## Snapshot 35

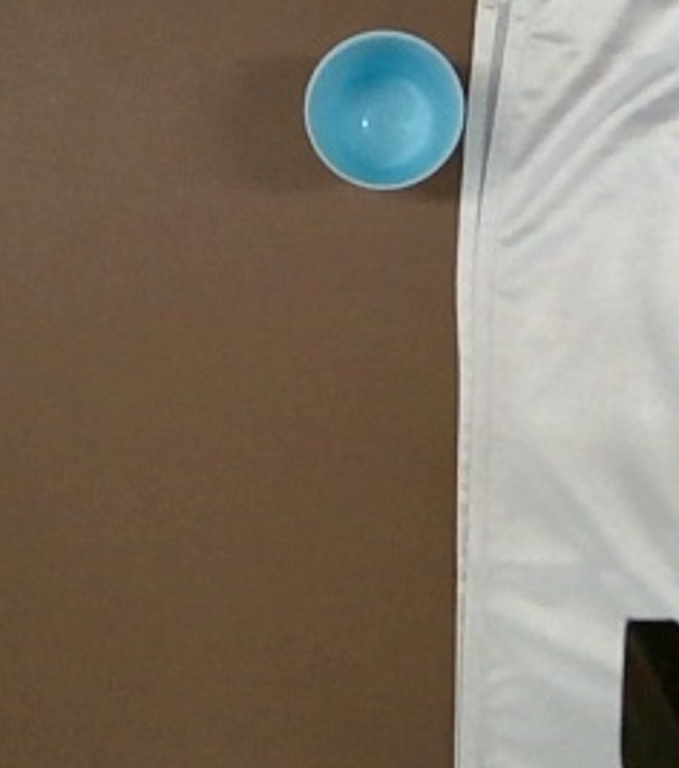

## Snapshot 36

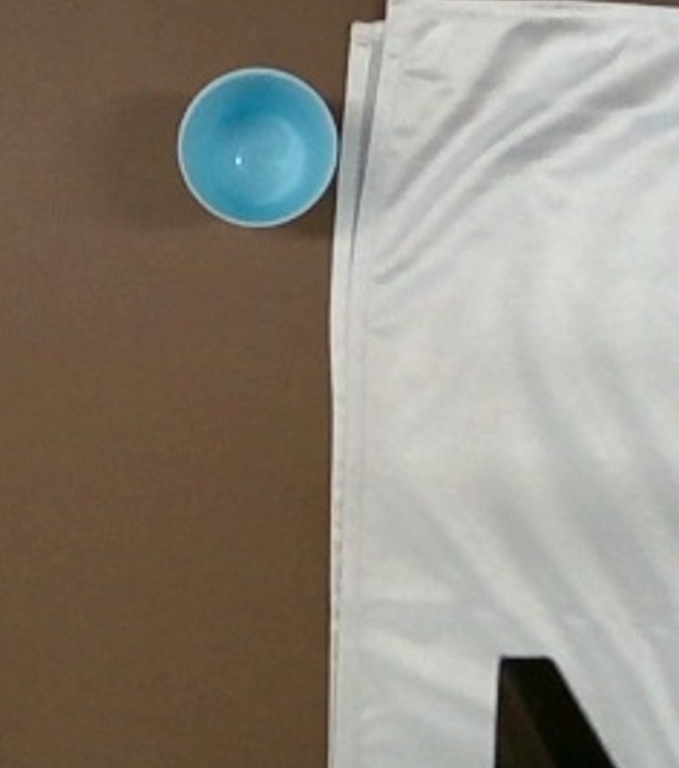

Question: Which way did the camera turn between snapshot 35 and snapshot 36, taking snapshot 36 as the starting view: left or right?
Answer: left

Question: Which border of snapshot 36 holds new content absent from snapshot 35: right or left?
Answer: right

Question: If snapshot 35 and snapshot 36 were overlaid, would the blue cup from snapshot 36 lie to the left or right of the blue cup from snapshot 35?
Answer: left

